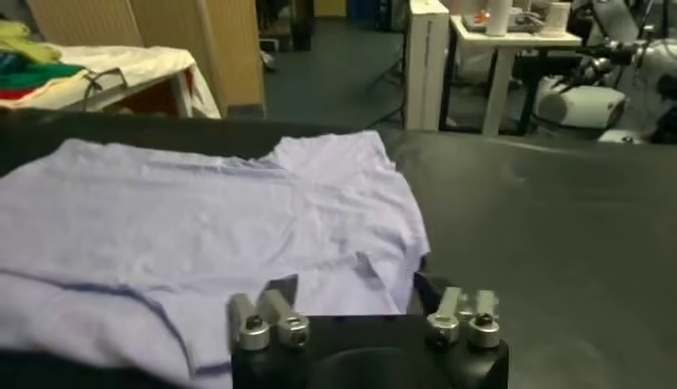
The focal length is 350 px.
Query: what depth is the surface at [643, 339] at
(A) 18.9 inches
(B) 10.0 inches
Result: (B) 10.0 inches
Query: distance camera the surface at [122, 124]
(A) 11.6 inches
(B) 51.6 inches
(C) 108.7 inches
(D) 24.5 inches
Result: (D) 24.5 inches
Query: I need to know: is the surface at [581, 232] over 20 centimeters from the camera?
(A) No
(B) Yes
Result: (B) Yes
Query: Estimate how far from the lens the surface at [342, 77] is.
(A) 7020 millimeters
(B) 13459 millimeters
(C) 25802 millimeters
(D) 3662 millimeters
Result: (D) 3662 millimeters
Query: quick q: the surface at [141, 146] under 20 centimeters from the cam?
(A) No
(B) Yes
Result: (A) No
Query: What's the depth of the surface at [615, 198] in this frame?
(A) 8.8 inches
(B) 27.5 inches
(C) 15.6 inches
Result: (C) 15.6 inches
